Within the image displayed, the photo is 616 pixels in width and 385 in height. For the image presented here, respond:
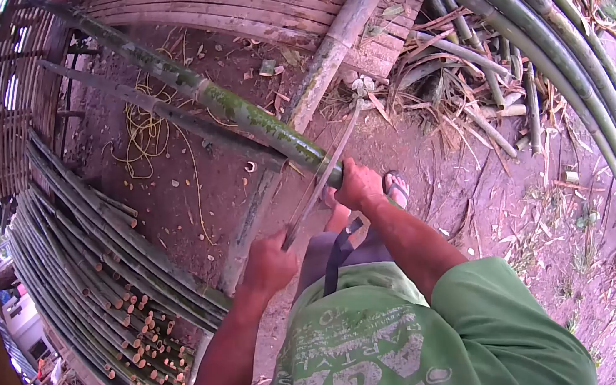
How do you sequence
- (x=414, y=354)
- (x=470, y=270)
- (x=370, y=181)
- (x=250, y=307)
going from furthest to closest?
1. (x=370, y=181)
2. (x=250, y=307)
3. (x=470, y=270)
4. (x=414, y=354)

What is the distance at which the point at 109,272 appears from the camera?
104.2 cm

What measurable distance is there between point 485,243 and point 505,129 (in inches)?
23.78

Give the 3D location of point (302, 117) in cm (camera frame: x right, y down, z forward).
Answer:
(-1.3, -16.4, 54.5)

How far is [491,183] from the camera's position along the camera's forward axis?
103.6 cm

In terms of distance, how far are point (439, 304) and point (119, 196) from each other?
2.01 meters

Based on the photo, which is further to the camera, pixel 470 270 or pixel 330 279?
pixel 330 279

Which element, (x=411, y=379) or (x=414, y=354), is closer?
(x=411, y=379)

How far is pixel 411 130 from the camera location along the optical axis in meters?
1.07

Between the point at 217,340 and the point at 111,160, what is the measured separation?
1.88 meters

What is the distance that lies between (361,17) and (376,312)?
0.55 m

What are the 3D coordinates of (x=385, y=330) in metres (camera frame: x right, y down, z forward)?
(0.084, 0.151, 0.243)

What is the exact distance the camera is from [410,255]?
347mm

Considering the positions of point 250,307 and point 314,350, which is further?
point 250,307

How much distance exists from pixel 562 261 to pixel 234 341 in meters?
1.91

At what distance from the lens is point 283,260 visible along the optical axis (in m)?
0.38

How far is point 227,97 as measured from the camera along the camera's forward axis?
49.0 cm

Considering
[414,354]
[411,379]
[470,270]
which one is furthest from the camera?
[470,270]

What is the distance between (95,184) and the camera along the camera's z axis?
155.7 cm

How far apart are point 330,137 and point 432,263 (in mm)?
928

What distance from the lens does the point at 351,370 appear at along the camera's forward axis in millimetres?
205

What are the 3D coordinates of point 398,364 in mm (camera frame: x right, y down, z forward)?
(80, 154, 183)

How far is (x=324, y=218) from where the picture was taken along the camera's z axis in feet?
4.05
